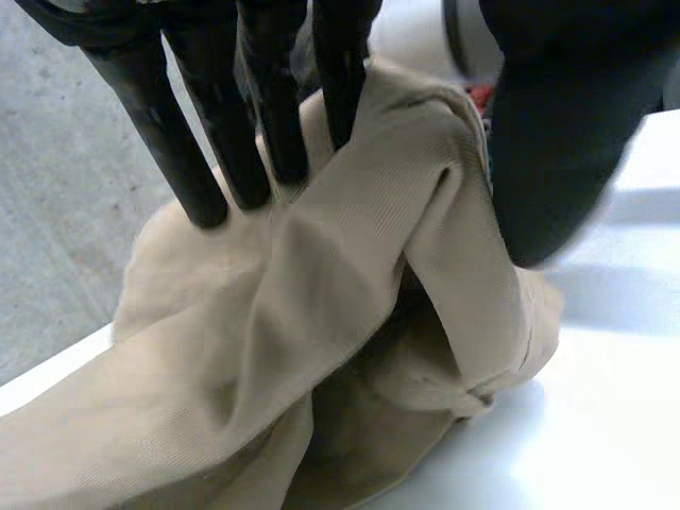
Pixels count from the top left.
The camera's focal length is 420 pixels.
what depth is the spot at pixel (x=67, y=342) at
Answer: Approximately 24.1 inches.
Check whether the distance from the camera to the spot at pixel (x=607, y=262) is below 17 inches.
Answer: Yes.
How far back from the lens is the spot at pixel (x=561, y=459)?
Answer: Approximately 7.0 inches.
